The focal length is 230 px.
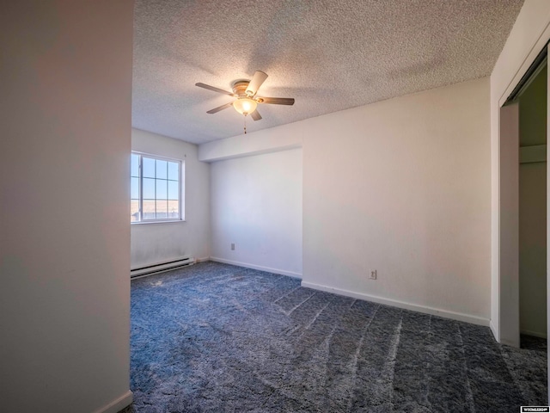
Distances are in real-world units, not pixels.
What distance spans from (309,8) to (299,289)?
3.22m

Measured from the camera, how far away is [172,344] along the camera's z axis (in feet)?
6.78

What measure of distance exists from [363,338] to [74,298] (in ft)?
7.33

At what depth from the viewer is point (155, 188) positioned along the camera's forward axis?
14.6 feet

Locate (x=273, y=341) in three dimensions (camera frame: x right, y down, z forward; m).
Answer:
(-0.01, 1.24, 2.11)

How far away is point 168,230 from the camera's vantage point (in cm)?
457

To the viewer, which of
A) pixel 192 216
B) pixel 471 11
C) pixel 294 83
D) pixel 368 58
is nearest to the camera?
pixel 471 11

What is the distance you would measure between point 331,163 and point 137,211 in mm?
3515

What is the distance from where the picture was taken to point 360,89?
8.66ft

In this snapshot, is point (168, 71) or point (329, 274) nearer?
point (168, 71)

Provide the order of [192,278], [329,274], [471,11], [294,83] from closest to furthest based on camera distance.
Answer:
[471,11]
[294,83]
[329,274]
[192,278]

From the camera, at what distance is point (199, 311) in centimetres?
272

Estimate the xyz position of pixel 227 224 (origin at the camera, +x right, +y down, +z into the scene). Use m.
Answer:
(-1.05, 0.39, 5.04)

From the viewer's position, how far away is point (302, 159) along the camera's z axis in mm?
3898

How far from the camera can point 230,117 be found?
3500 millimetres

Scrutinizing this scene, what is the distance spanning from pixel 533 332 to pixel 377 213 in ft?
5.76

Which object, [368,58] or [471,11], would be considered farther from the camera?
[368,58]

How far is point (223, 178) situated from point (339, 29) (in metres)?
3.81

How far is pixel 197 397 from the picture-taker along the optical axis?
1485 millimetres

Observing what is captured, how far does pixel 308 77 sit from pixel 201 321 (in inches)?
112

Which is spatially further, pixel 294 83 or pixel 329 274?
pixel 329 274

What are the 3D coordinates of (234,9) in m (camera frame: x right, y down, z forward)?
(-0.28, -1.34, 1.56)

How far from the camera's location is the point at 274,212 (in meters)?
4.33
